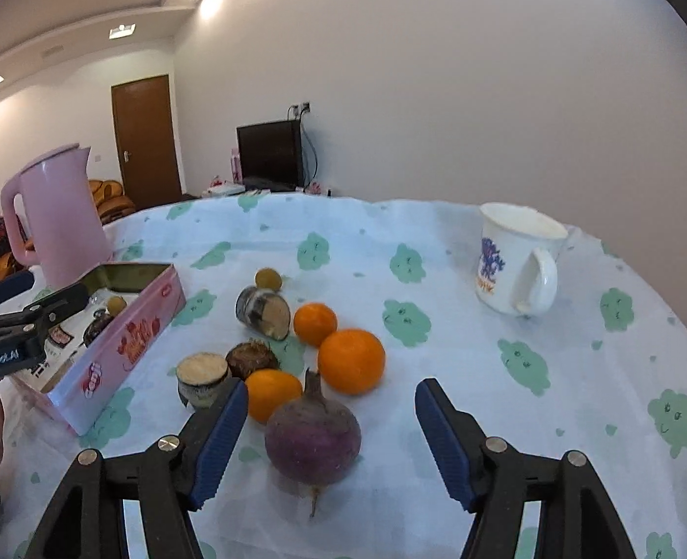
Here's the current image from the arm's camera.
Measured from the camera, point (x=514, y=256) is 25.0 centimeters away.
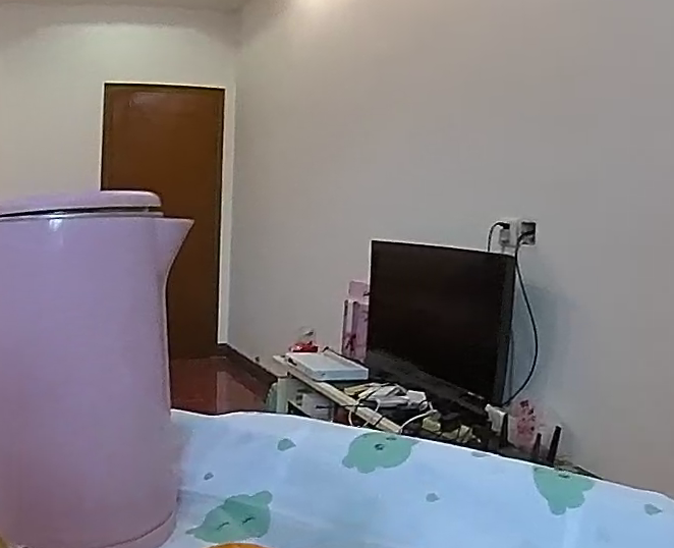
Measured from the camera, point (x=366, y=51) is 277.4 centimeters away.
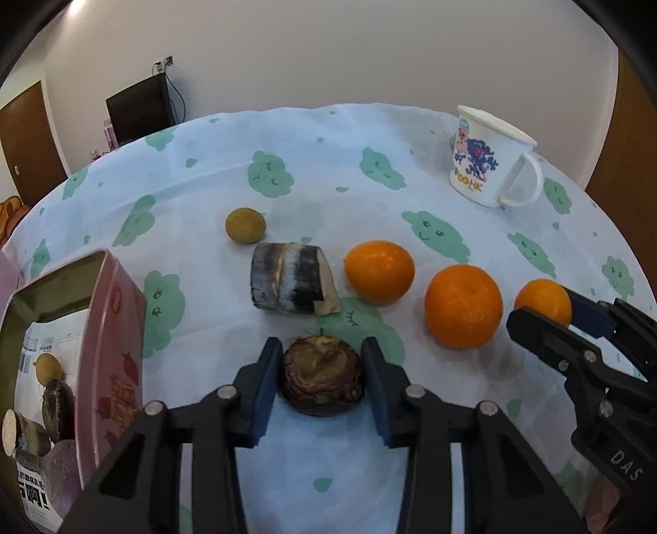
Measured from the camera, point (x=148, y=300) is 14.3 centimeters away.
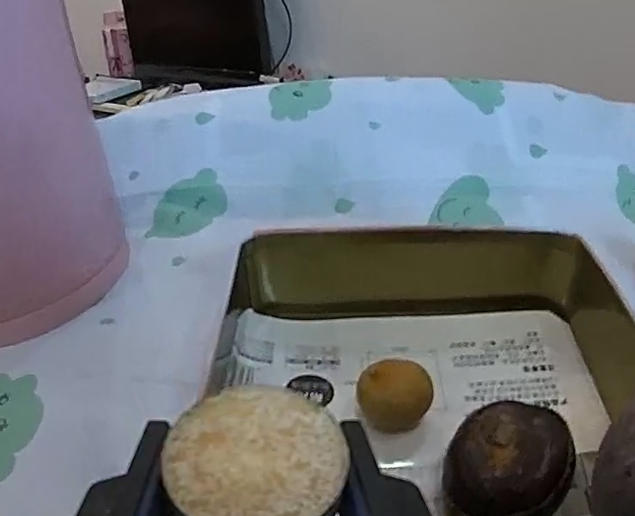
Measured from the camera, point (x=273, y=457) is 9.2 centimeters away.
